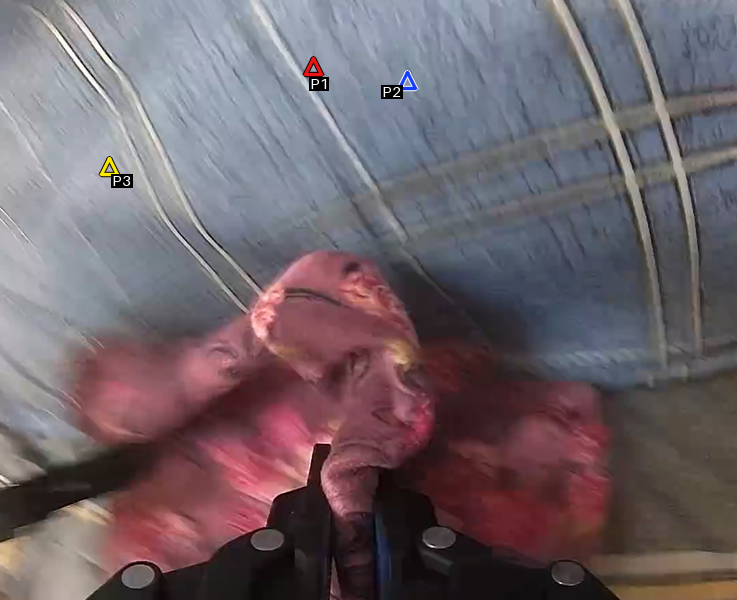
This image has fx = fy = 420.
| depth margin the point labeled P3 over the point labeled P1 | 42 millimetres |
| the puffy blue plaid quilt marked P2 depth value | 108 millimetres |
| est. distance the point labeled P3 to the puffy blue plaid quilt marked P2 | 130 millimetres |
